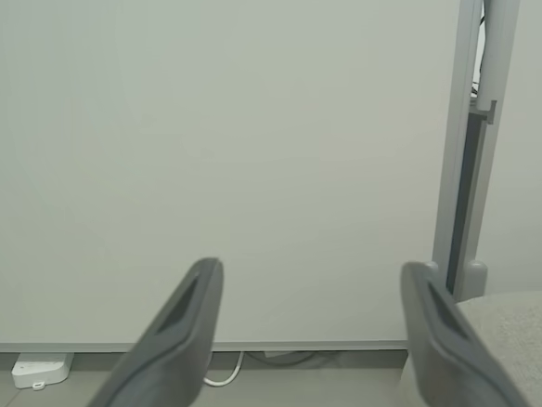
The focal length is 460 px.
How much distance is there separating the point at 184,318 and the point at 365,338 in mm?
774

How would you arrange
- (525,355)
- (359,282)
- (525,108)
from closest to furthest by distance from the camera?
(525,355) → (525,108) → (359,282)

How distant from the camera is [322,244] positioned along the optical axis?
747 millimetres

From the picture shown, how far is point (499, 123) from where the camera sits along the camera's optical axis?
2.157 feet

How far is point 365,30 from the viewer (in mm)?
634

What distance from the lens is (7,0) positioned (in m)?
0.664

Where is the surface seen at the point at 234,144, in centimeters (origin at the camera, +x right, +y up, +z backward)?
(-5.4, 8.7, -70.3)

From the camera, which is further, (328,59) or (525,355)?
(328,59)

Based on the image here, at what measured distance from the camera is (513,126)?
0.657 m

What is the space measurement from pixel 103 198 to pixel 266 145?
274mm

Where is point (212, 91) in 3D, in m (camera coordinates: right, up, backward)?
(-0.082, 0.158, -0.680)

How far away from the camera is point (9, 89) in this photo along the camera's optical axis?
70.6 centimetres

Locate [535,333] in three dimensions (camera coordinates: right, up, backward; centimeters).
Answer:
(22.9, -11.1, -36.5)

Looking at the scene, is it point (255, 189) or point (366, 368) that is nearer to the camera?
point (255, 189)

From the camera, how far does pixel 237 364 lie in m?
0.881

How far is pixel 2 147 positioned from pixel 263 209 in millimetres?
405

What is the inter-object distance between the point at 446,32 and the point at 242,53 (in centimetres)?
28.1

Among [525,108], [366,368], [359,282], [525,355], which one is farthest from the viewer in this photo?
[366,368]

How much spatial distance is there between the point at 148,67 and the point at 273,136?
19.7 cm

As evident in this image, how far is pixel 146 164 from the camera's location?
28.56 inches

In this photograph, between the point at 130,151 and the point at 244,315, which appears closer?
the point at 130,151

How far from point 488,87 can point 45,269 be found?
2.523ft

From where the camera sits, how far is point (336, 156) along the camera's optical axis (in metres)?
0.696
